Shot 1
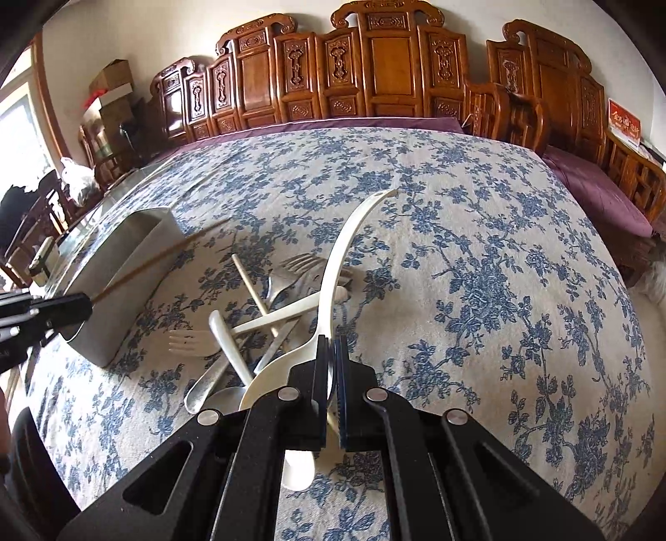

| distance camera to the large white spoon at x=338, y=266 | 0.133 meters |
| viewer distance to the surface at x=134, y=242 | 0.303 meters |
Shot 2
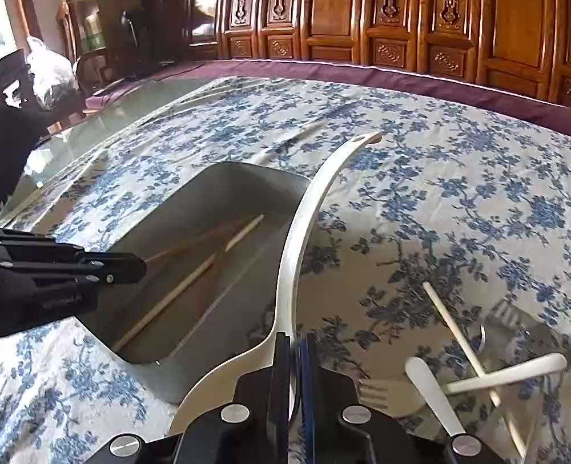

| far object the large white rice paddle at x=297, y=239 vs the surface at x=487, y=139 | the surface at x=487, y=139 |
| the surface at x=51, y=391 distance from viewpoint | 0.220 meters |
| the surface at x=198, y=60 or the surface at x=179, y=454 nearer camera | the surface at x=179, y=454 |
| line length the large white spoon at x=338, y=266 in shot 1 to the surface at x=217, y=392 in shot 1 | 0.126 meters |
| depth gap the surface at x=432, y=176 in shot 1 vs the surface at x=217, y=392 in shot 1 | 0.164 meters |
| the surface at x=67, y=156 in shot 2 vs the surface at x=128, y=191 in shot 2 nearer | the surface at x=128, y=191 in shot 2 |
